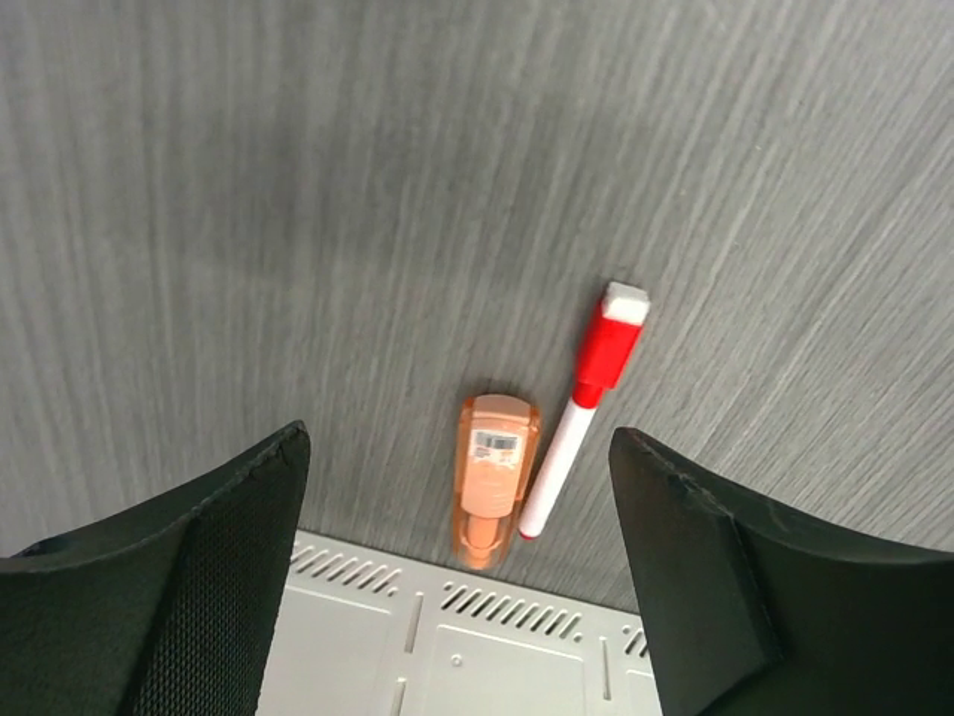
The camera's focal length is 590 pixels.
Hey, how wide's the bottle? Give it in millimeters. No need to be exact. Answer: 26 millimetres
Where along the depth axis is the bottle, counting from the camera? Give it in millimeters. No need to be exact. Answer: 190 millimetres
